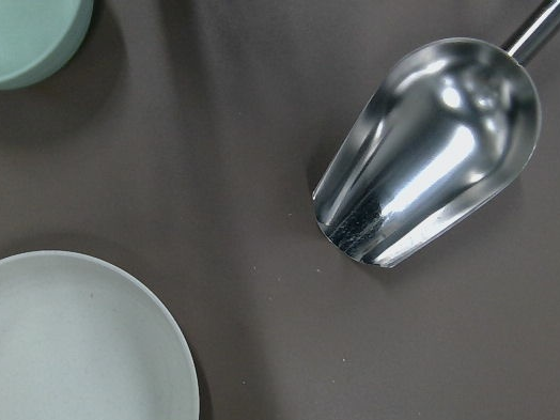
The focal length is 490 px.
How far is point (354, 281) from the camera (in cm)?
33.3
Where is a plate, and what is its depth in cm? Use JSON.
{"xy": [58, 386], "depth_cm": 34.9}
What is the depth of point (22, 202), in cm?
35.3
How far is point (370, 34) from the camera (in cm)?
33.1
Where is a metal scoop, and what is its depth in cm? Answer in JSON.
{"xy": [425, 150], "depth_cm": 30.3}
